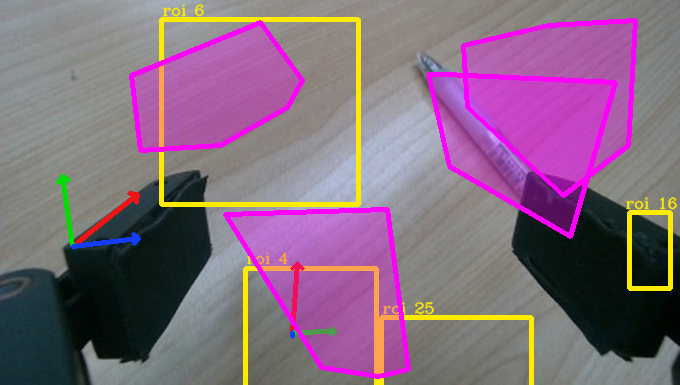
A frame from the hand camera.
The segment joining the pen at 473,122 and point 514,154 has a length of 0.9 inches.
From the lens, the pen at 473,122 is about 6.3 inches away.
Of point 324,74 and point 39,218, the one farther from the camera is point 324,74.
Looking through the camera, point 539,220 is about 3.4 inches away.
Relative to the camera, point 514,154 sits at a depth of 6.0 inches.
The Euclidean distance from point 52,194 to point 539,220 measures 6.7 inches.
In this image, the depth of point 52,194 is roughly 5.3 inches.
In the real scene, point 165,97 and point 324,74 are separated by 2.9 inches, point to point.
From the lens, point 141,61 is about 6.5 inches away.
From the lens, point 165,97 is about 6.2 inches away.
